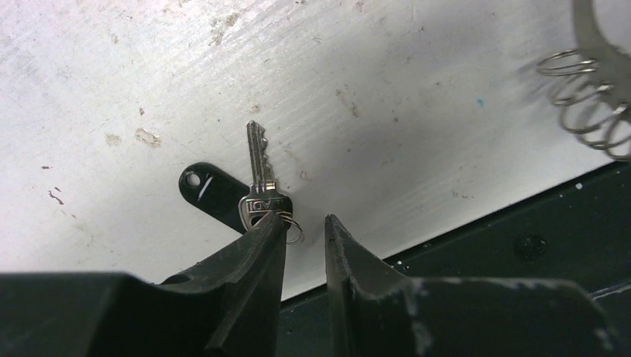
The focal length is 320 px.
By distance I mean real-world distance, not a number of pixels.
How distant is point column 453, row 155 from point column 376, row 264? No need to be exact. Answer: 77 millimetres
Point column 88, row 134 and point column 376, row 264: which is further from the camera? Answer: point column 88, row 134
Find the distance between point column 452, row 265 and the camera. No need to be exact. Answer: 163 millimetres
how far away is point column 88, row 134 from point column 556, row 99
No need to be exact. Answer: 202 millimetres
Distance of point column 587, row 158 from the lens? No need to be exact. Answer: 137 millimetres
